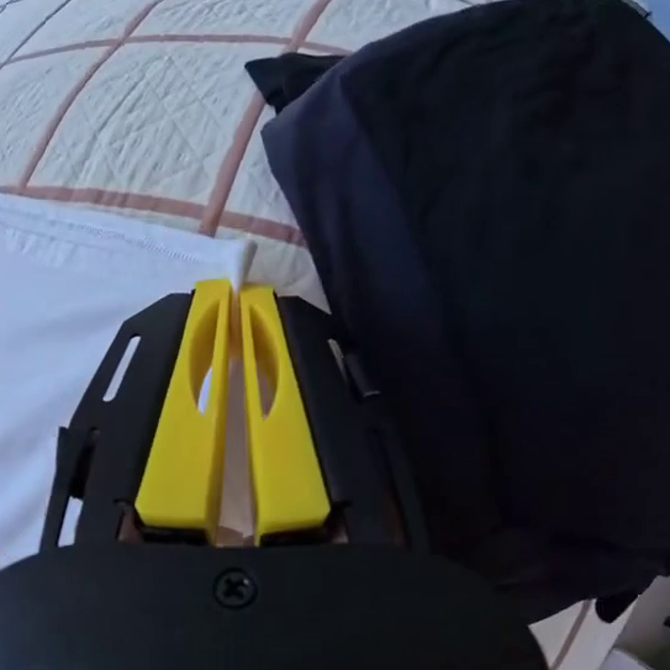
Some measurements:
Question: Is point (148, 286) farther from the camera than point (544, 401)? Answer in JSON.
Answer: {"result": true}

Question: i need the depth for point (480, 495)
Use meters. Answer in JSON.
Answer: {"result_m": 0.149}

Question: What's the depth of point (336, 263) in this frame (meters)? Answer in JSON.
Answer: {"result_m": 0.199}

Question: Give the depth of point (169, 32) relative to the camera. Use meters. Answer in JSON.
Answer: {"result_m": 0.259}

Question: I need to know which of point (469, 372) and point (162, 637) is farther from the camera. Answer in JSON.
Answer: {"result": "point (469, 372)"}

